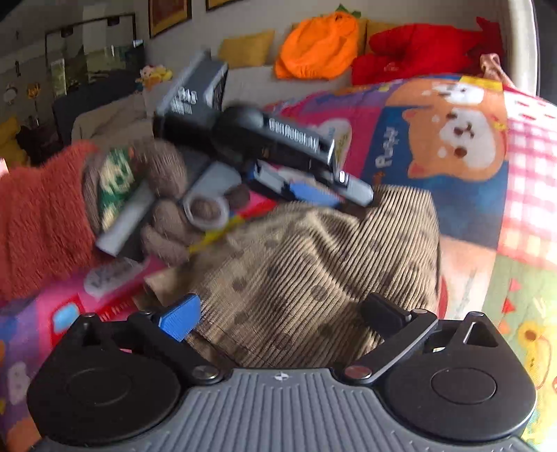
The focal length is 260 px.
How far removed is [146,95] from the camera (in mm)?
1703

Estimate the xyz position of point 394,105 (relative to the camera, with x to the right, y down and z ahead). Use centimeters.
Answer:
(17.5, -20.5, 34.5)

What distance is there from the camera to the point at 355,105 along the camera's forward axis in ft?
1.32

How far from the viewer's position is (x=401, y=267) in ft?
0.51

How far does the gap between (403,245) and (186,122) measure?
0.18m

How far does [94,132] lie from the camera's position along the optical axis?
1.47 metres

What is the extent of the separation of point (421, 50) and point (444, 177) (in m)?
0.59

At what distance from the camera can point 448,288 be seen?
206 mm

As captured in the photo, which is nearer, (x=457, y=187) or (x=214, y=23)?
(x=457, y=187)

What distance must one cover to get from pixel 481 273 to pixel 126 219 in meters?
0.32

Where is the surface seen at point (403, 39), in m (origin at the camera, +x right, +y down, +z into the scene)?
(0.385, -0.627, 0.587)

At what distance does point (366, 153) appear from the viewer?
35.2cm

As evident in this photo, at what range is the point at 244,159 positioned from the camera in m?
0.20

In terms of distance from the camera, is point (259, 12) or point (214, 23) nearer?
point (259, 12)

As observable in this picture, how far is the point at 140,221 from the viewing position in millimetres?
185

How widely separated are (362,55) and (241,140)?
990 mm

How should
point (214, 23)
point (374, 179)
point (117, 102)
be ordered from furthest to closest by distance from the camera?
point (117, 102), point (214, 23), point (374, 179)

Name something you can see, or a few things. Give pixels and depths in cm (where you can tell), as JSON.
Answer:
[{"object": "brown dotted corduroy garment", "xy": [313, 271]}, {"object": "orange cushion", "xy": [315, 45], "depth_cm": 86.9}, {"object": "red plush", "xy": [422, 48], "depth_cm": 53.8}, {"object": "fuzzy rust sleeve", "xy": [39, 223]}]
